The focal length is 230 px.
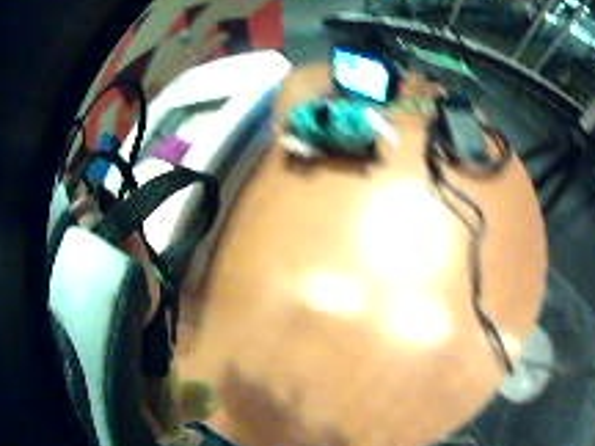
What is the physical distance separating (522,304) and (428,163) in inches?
9.84

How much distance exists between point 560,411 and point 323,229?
180.1 centimetres

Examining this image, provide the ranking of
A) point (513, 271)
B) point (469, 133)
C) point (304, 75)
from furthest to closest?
point (304, 75), point (469, 133), point (513, 271)

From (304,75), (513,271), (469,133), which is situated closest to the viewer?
(513,271)

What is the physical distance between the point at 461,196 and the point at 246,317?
32.6 cm

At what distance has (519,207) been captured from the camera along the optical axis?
221mm

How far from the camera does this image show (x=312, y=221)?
0.296 meters

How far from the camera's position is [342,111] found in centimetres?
29.4

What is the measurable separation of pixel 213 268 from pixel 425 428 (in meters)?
0.335

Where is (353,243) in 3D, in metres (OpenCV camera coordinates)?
(0.068, 0.025, 0.269)

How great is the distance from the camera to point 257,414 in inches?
8.58

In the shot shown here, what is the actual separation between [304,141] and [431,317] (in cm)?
29.3

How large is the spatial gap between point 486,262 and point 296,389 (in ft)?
0.944

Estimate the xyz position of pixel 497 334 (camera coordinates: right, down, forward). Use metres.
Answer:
(0.214, 0.131, 0.160)

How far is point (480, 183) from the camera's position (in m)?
0.257

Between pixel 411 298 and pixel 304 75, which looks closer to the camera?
pixel 411 298

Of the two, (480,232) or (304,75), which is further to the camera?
(304,75)

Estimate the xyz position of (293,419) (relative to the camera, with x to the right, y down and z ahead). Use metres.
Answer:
(-0.034, 0.221, 0.204)

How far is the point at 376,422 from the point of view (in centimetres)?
17.7

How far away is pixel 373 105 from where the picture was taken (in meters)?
0.373

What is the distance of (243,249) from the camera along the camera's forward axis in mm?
307

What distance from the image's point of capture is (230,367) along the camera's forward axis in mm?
249
